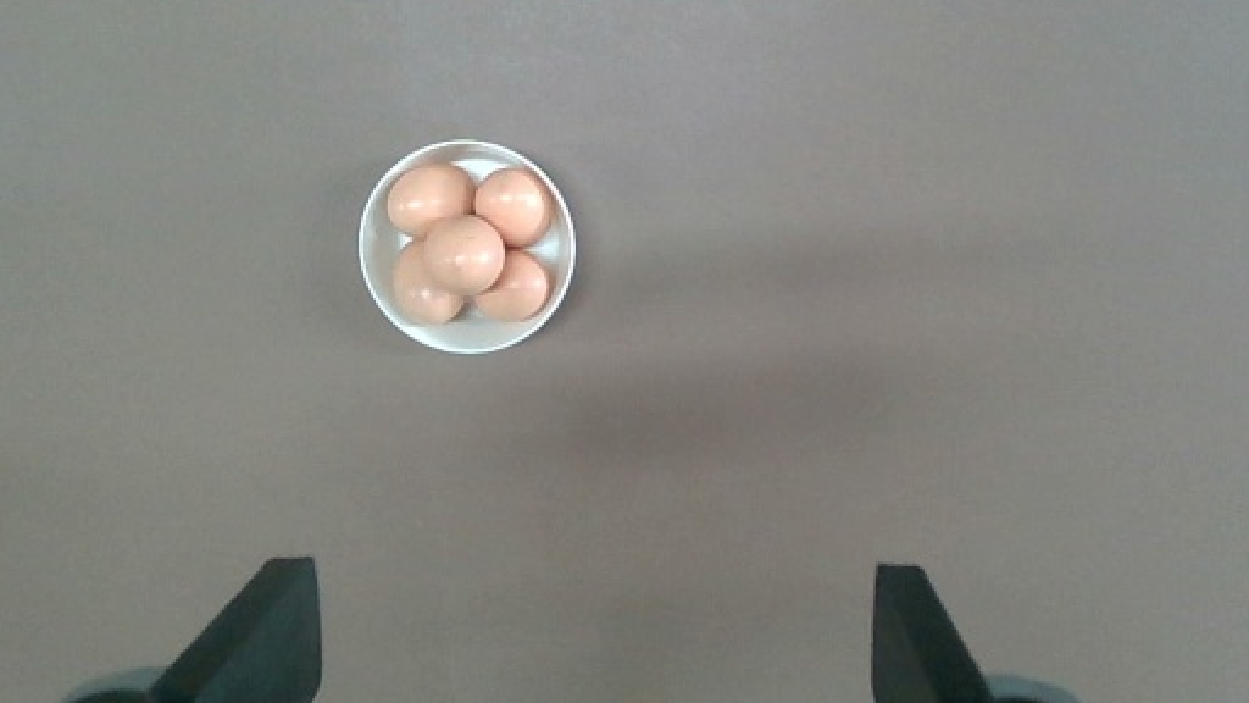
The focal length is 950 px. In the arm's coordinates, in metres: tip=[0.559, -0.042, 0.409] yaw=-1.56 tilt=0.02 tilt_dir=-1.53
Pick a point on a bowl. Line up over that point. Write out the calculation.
Bowl: pixel (472, 335)
Spot straight below the gripper: (633, 264)
Gap right in the image ~ -0.091 m
Gap up in the image ~ -0.035 m
Image right, in the arm's axes = (cos(yaw), sin(yaw)) = (cos(-1.56), sin(-1.56)) = (0.011, -1.000)
Image up, in the arm's axes = (-sin(yaw), cos(yaw)) = (1.000, 0.011)
Move = gap right * image right + gap up * image up = -0.091 * (0.011, -1.000) + (-0.035) * (1.000, 0.011) = (-0.036, 0.091) m
New position = tip + move = (0.559, -0.042) + (-0.036, 0.091) = (0.523, 0.049) m
Length of the move = sqrt((-0.036)**2 + 0.091**2) = 0.098 m
Lined up before the move (within 0.02 m)? 0.098 >= 0.02, so no
